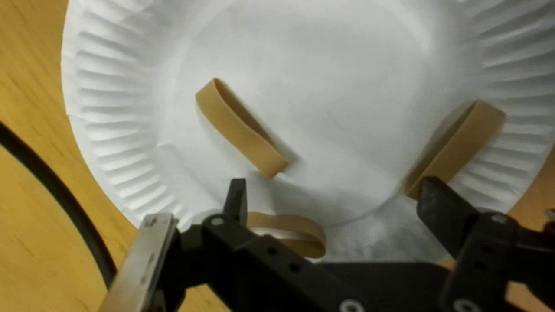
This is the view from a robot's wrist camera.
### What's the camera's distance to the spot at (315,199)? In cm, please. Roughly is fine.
19 cm

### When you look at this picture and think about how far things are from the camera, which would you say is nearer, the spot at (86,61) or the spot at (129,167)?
the spot at (86,61)

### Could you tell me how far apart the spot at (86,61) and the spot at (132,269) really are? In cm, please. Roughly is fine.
12 cm

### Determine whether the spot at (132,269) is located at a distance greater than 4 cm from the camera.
yes

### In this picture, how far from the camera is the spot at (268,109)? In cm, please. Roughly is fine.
16 cm

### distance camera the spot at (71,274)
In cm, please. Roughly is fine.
24 cm

